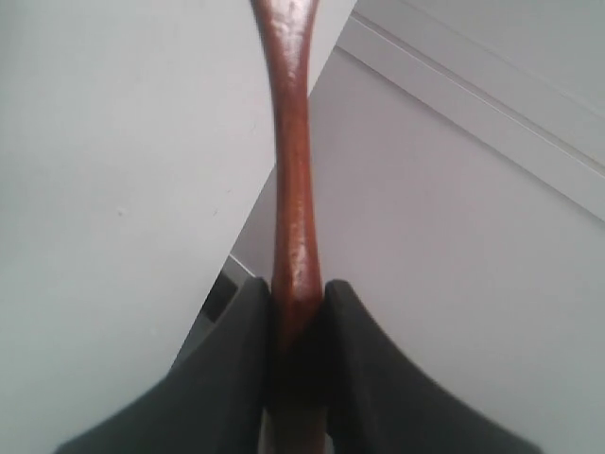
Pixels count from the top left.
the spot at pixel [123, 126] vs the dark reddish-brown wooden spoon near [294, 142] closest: dark reddish-brown wooden spoon near [294, 142]
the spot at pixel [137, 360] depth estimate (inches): 18
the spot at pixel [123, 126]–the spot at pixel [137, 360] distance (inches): 11
